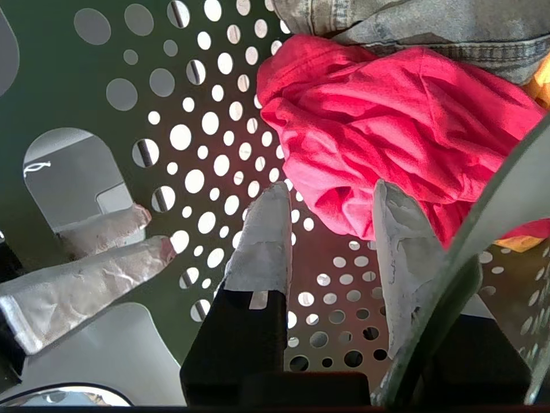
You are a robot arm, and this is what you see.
1. camera to point (197, 58) distance pls
24 cm
2. camera to point (294, 85) distance pls
26 cm
3. camera to point (471, 153) distance pls
23 cm
